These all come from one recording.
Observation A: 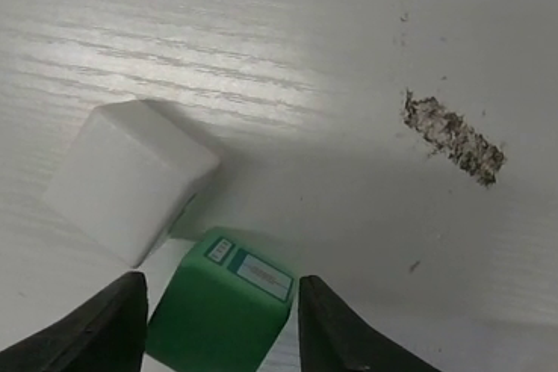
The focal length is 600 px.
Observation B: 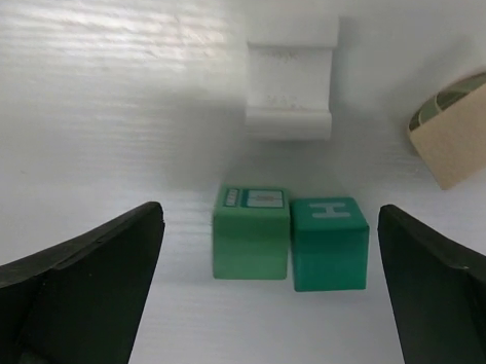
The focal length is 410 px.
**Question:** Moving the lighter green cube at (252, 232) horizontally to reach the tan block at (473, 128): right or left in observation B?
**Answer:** Right.

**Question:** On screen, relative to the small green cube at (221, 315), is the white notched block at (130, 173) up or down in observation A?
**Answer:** Up.

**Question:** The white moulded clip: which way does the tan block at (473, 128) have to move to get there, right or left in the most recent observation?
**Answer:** Left.

